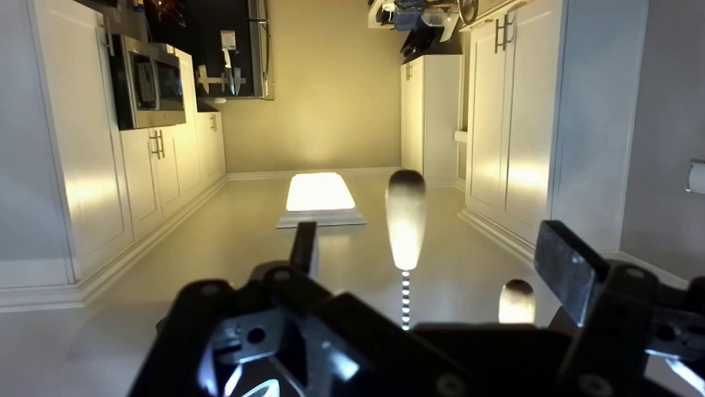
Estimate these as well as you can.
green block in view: no
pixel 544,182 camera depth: 1.83 m
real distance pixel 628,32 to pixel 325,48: 2.71 m
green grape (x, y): not in this picture
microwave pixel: 152,82
